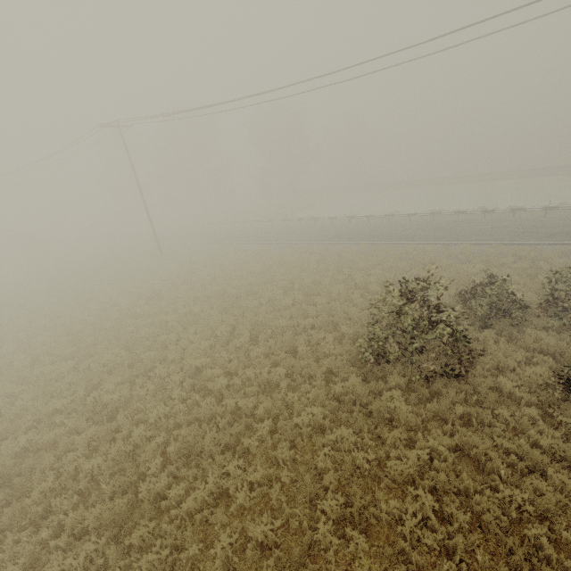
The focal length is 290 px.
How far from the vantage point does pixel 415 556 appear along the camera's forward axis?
16.6 feet

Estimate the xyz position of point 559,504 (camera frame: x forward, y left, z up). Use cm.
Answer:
(557, -535, -427)

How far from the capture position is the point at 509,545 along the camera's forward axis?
15.9 ft

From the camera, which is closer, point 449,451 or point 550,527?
point 550,527

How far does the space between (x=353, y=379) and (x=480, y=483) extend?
11.9 ft

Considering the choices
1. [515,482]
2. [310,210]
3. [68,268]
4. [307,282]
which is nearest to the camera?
[515,482]

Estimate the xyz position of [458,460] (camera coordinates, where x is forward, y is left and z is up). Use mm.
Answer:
(6723, -4065, -4128)

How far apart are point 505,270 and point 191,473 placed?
16548mm

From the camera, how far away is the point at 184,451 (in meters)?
7.43

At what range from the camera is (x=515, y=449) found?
6523mm

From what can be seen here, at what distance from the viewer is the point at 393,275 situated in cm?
1652

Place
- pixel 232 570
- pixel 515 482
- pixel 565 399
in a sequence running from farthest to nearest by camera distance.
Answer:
1. pixel 565 399
2. pixel 515 482
3. pixel 232 570

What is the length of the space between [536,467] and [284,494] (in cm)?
556

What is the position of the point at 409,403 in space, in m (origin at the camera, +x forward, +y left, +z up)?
(8.32, -3.63, -3.45)

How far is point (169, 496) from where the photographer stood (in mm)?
6547

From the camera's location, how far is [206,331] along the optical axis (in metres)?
13.4

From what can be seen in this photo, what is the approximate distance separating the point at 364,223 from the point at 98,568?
29.1 metres

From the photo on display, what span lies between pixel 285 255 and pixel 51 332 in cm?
1567

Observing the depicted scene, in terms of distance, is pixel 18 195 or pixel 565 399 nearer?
pixel 565 399

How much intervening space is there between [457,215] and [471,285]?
2069cm

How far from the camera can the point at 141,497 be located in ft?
21.2
